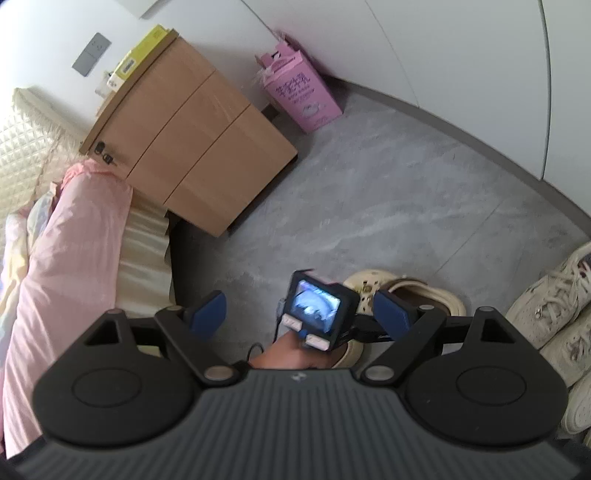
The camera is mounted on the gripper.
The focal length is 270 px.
Estimate depth: the point at 235,141. Use a full sentence. Measured from the camera, the point at 235,141 is 0.753 m away.
Find the depth of the point at 335,172. Use a full sentence. The range from the camera to the point at 335,172 is 0.802 m.
When you look at this picture and think about how far things are from the camera, which would you say is nearer, the point at 428,138 or the point at 249,76? Use a full sentence. Between the point at 428,138 and the point at 249,76, the one more in the foreground is the point at 428,138.
Between the point at 335,172 and the point at 235,141, what's the distance? Use a full sentence. The Euclidean distance from the point at 335,172 to the point at 235,141 measures 0.308 m.
Taking depth into account, what's the distance between the point at 201,40 and the point at 389,392? Use a full sentence. distance from the point at 201,40 to the point at 389,392 is roughly 1.188 m
distance from the point at 111,69 to the point at 249,76? Use a full sentence. The vector from the point at 111,69 to the point at 249,76 has a length of 0.591 m.
How far off is the point at 111,69 from whoever took this picture? Use a full sentence. The estimated depth of the point at 111,69 from the camera is 0.760 m.
How far off is the point at 201,40 from whoever took this picture? Use a full sentence. The depth at the point at 201,40 is 0.847 m.
